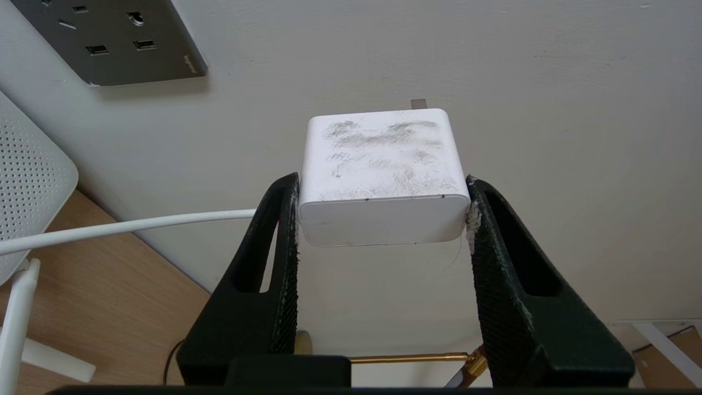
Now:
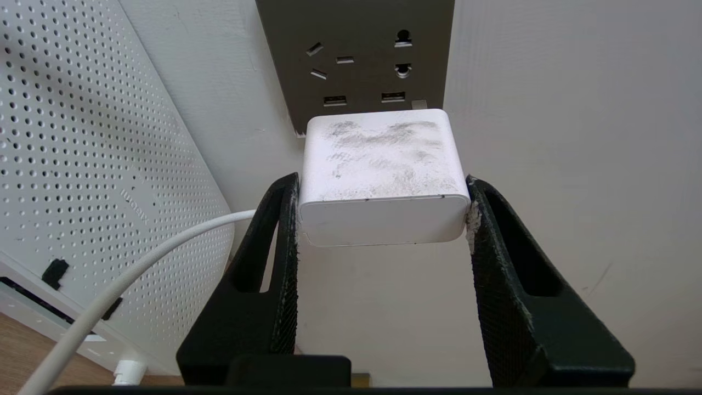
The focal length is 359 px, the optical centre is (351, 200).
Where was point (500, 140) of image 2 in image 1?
[247, 94]
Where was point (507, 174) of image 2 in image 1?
[278, 127]
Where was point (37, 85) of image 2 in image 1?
out of view
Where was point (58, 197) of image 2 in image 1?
out of view
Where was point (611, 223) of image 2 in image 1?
hidden
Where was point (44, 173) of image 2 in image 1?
out of view
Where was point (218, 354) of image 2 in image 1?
on the gripper
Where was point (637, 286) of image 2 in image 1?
hidden
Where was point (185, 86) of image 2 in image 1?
out of view
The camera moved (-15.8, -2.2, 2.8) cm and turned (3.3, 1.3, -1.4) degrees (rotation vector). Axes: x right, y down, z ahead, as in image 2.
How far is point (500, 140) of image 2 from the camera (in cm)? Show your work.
Same point in image 1: (247, 94)
Lens distortion: small
Corrected for the turn = (247, 94) rotated by (-3.3, -1.3, 1.4) degrees = (242, 113)
Shift in x = 242 - 500 = -258 px
Pixels from centre = 242 - 351 = -109 px
Depth = (focal length * move right - pixels from centre * move ahead) / shift = (359 * (-15.8) - (-109) * 2.8) / (-258) = (-5672.2 - (-305.2)) / (-258) = -5367 / (-258) = 20.8 cm
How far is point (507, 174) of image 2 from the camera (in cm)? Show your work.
Same point in image 1: (278, 127)
Lens distortion: small
Corrected for the turn = (278, 127) rotated by (-3.3, -1.3, 1.4) degrees = (272, 146)
Shift in x = 272 - 507 = -235 px
Pixels from centre = 272 - 351 = -79 px
Depth = (focal length * move right - pixels from centre * move ahead) / shift = (359 * (-15.8) - (-79) * 2.8) / (-235) = (-5672.2 - (-221.2)) / (-235) = -5451 / (-235) = 23.2 cm
